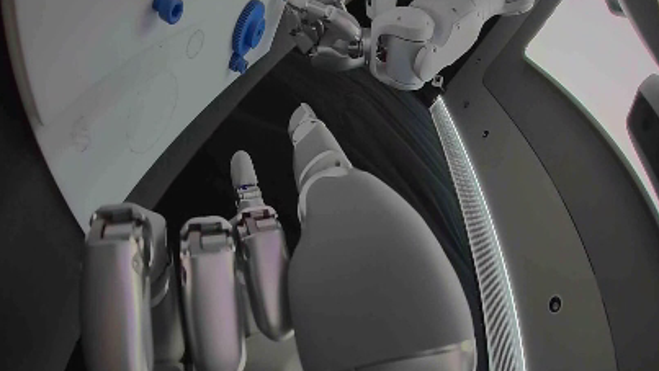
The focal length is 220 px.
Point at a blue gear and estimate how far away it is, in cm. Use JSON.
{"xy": [249, 30], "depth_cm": 23.1}
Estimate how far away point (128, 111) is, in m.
0.123
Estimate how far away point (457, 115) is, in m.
2.146
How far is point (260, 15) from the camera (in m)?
0.234
